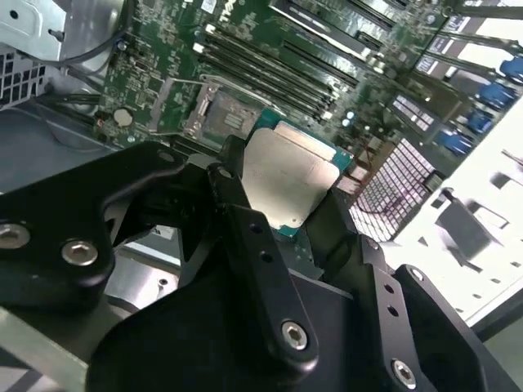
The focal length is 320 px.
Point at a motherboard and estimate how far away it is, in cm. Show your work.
Pixel: (198, 67)
Edge pixels: (107, 75), (406, 75)
Size in the image = 406 − 107 = 299 px
Actual size ≈ 32.1 cm
Depth = focal length × actual size / size in the image = 320 × 32.1 / 299 = 34.4 cm
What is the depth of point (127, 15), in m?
0.314
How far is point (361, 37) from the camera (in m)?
0.320
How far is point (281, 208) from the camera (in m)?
0.159
